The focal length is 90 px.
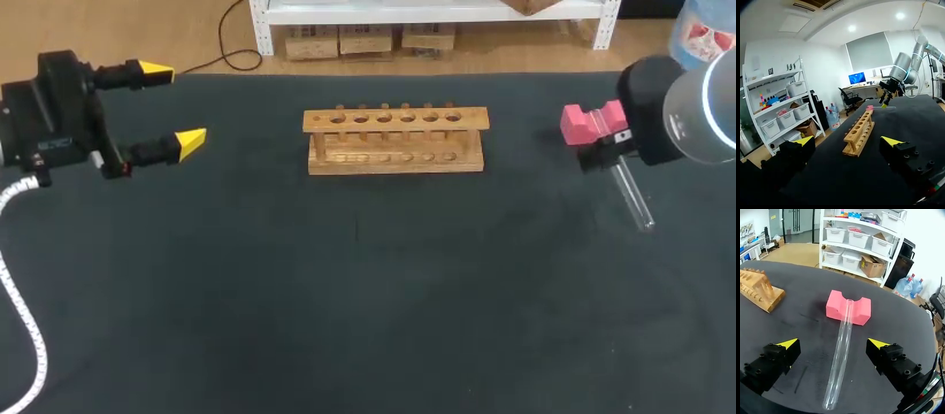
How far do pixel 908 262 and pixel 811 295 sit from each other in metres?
1.599

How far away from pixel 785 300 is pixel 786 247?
3656mm

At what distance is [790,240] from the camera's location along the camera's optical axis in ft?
8.315

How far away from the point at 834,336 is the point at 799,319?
0.261ft

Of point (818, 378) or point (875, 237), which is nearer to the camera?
point (818, 378)

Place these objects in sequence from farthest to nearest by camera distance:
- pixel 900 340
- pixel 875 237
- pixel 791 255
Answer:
1. pixel 791 255
2. pixel 875 237
3. pixel 900 340

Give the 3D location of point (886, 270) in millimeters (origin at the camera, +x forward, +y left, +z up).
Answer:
(1255, -720, 633)

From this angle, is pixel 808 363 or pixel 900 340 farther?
pixel 900 340

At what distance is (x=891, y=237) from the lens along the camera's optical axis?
3.415 ft

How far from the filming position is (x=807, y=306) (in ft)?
0.642

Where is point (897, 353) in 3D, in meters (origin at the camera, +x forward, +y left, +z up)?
(0.067, -0.051, -0.038)

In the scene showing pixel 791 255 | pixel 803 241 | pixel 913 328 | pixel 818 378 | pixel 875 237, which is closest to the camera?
pixel 818 378

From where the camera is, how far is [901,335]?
0.194 metres

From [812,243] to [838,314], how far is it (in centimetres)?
363.4

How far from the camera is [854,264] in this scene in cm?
131.0

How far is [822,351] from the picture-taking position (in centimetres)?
15.0

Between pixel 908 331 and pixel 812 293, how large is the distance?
11.01 inches

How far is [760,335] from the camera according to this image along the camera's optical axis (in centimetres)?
13.4

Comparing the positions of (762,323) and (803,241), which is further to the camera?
(803,241)

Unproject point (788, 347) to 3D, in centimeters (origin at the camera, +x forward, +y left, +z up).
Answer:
(7.3, 5.1, -3.5)

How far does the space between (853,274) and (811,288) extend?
56.72 inches

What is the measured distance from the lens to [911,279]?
1059mm

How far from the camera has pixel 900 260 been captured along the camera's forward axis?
1.091 m
